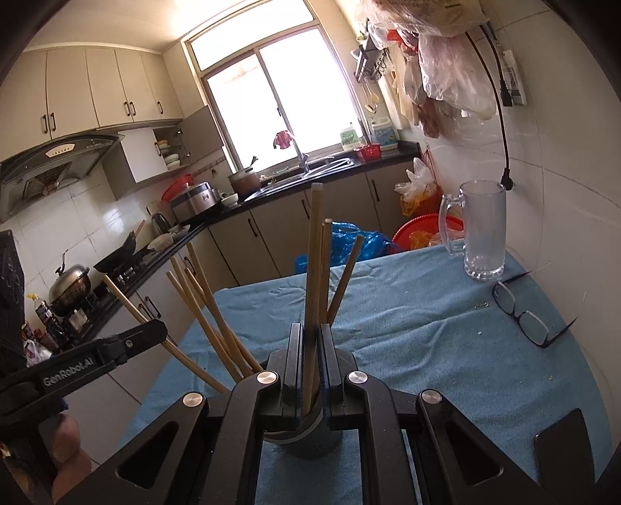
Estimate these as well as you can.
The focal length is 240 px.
The distance from the camera to the surface at (415, 361) is ten inches.
The surface at (431, 111) lies at roughly twenty-six inches from the camera.
The z-distance from the camera to the surface at (167, 162) is sixty-four inches.
When the surface at (216, 98) and the surface at (166, 301) are compared by camera distance, the farther is the surface at (216, 98).
